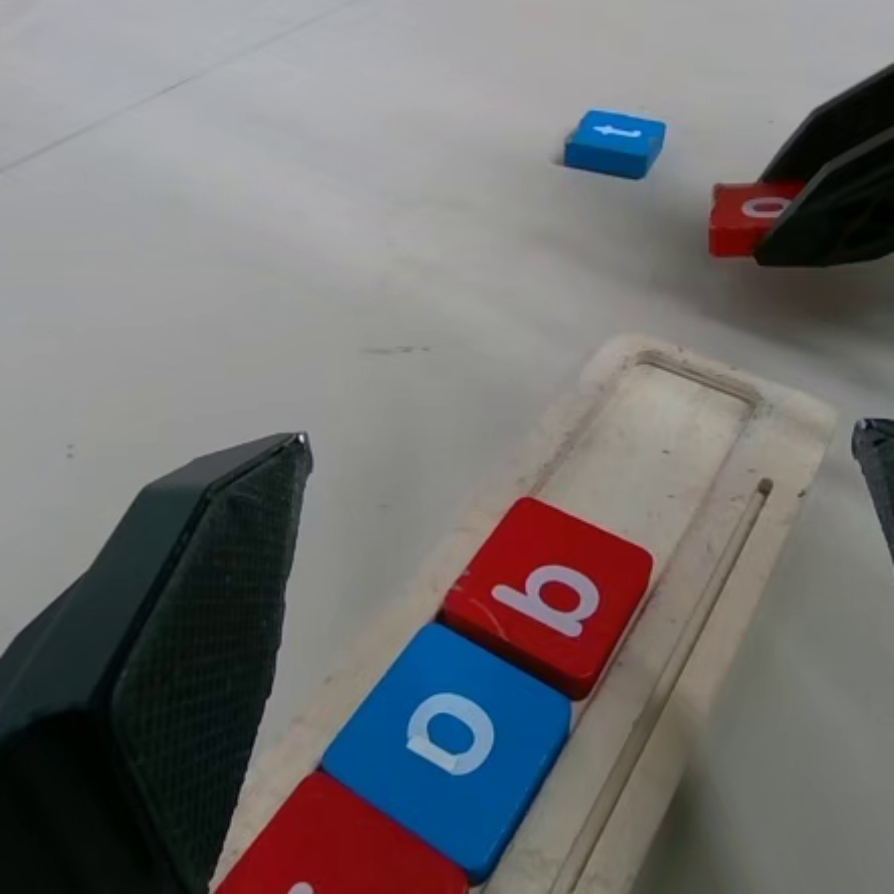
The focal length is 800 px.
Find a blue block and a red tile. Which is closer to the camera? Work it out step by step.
Blue block: at (450, 748), depth ≈ 12.4 cm
Red tile: at (548, 592), depth ≈ 14.7 cm
Compare the depths: 12.4 < 14.7
Closer: blue block
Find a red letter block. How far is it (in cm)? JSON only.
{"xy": [746, 210], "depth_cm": 22.4}
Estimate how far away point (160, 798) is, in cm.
6.3
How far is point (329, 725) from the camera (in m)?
0.13
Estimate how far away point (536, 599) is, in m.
0.14
